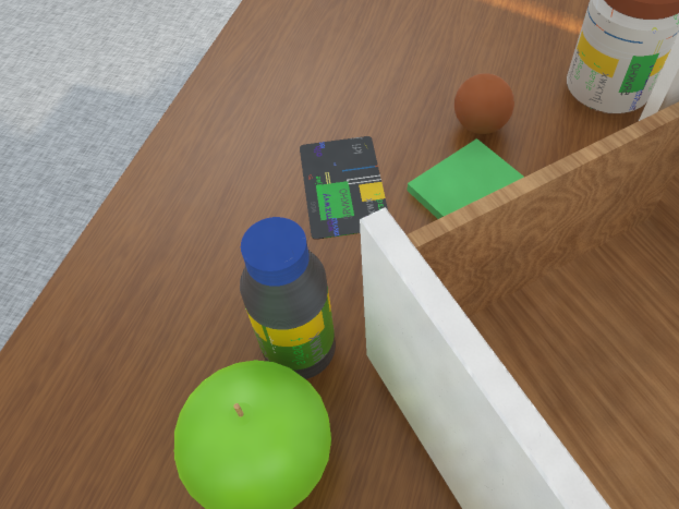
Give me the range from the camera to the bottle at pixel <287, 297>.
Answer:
30.0 centimetres
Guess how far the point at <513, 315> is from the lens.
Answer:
37.2 centimetres
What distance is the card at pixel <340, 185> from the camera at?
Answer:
44.7 centimetres
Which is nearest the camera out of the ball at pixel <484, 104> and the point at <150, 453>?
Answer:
the point at <150, 453>
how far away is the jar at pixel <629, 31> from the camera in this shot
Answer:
40.8 centimetres
